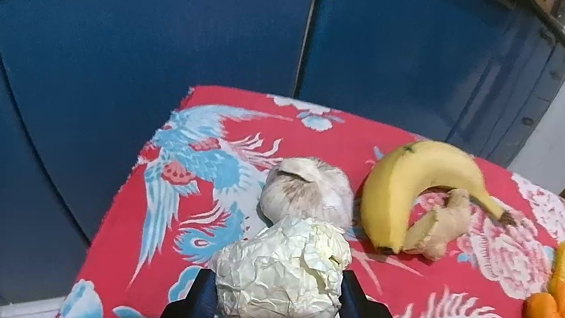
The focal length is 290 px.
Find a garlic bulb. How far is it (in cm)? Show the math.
Position in the image: (307, 192)
Opposite edges: (262, 189), (353, 195)
Apparent size = √((353 - 262)² + (195 - 189)²) = 91 px
Physical size ≈ 5.2 cm
Distance = focal length × physical size / apparent size = 290 × 5.2 / 91 = 16.6 cm
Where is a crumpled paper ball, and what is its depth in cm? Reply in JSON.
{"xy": [281, 280], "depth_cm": 10.5}
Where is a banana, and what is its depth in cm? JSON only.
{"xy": [409, 190], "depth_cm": 17.5}
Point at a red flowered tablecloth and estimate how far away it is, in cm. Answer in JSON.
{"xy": [466, 294], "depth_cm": 16.2}
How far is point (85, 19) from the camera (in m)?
0.208
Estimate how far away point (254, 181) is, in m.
0.198
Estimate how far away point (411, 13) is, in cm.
33.4
